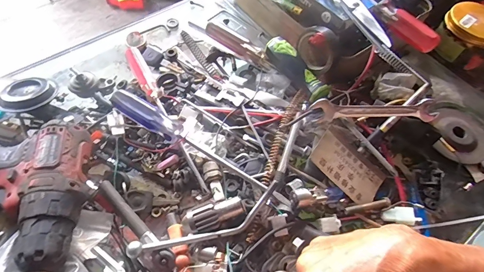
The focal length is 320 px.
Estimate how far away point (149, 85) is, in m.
0.400
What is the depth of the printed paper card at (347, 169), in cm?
36.2
